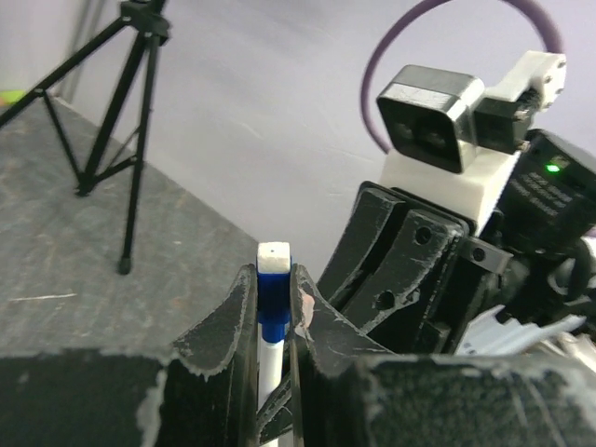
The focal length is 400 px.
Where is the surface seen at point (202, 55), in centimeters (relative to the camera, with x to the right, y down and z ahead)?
(-17.2, -30.1, 71.3)

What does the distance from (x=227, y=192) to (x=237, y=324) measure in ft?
2.39

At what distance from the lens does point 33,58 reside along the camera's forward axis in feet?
2.24

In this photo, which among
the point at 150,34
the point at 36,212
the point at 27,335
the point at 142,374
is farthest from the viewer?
the point at 36,212

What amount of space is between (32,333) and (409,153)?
42.8 centimetres

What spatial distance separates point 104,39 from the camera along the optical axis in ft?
1.54

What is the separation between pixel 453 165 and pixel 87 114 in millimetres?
826

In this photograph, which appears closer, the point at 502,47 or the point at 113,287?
the point at 113,287

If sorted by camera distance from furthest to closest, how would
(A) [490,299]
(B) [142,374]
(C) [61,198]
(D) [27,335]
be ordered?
(C) [61,198], (D) [27,335], (A) [490,299], (B) [142,374]

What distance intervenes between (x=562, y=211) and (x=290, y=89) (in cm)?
55.8

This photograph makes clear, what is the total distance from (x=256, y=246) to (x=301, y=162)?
0.597 ft

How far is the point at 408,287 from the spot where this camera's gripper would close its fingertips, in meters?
0.06

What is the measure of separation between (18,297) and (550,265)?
508 mm

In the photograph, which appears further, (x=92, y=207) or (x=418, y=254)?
(x=92, y=207)

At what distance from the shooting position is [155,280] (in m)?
0.57

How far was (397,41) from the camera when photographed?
0.64m

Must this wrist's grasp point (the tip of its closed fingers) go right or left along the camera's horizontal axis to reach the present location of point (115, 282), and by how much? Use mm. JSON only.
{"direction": "left", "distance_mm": 234}

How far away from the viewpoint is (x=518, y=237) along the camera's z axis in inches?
9.15

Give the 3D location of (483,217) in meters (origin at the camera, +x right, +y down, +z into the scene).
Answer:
(0.085, -0.003, 0.189)

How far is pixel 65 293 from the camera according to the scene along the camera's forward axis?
47.0cm

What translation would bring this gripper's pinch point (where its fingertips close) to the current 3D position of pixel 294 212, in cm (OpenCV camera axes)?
(0.1, -4.0, 64.0)

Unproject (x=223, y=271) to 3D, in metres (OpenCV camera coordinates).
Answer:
(-0.126, 0.080, 0.668)

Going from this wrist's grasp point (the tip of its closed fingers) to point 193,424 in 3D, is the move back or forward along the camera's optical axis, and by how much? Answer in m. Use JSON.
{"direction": "back", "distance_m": 0.101}

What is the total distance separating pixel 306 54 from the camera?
675 mm

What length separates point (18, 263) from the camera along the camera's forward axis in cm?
46.3

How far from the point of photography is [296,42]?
0.67 m

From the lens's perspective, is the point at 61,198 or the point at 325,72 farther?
the point at 325,72
